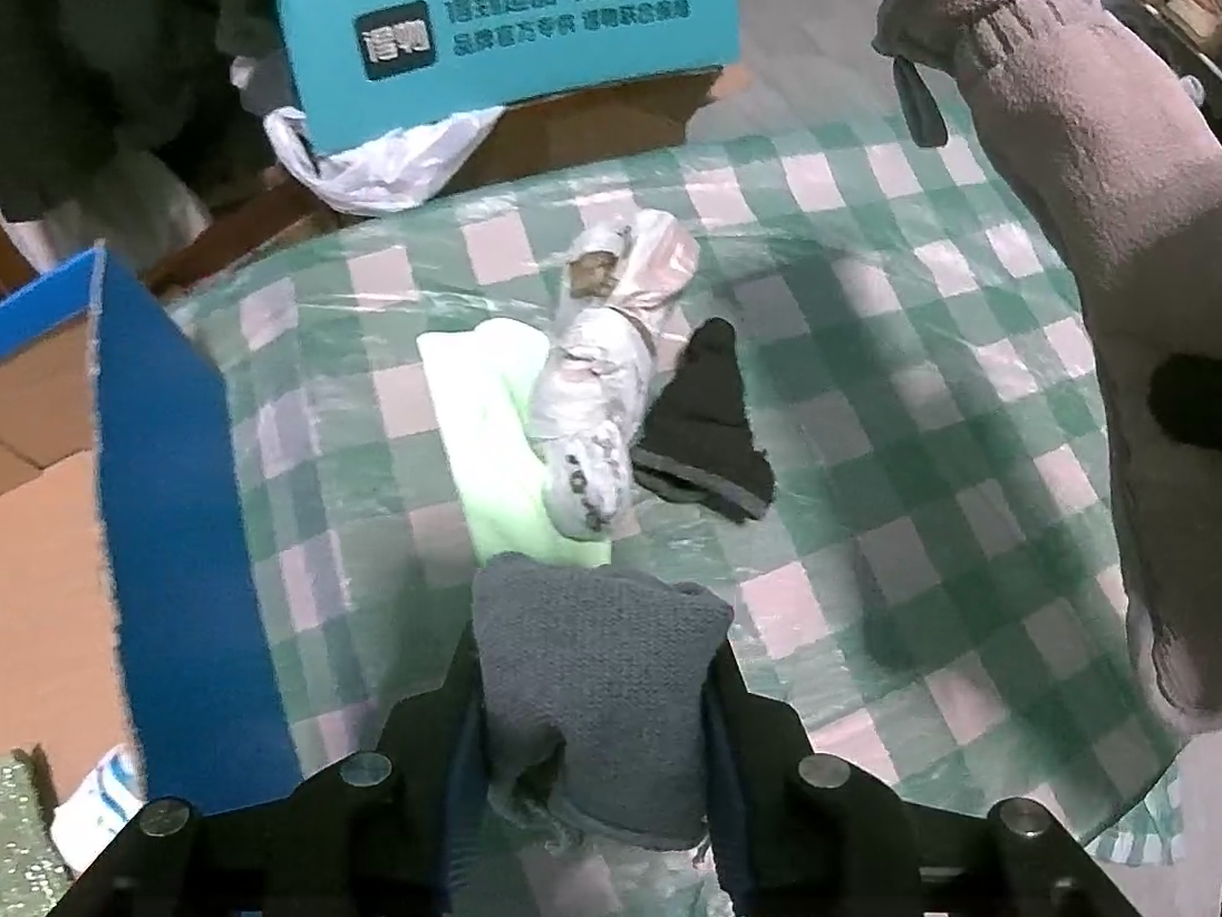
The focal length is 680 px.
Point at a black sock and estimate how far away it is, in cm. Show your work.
Location: (704, 426)
Edges: (633, 447), (747, 416)
Span in pixels = √((747 - 633)² + (447 - 416)²) = 118 px
Actual span ≈ 4.8 cm
Distance = focal length · actual span / span in pixels = 680 · 4.8 / 118 = 27.7 cm
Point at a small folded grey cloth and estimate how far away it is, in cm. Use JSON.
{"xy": [593, 705], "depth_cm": 8.9}
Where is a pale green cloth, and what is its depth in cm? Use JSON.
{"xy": [500, 436], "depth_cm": 27.6}
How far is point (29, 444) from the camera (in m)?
0.256
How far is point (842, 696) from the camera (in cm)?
24.9
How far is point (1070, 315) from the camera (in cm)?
32.9
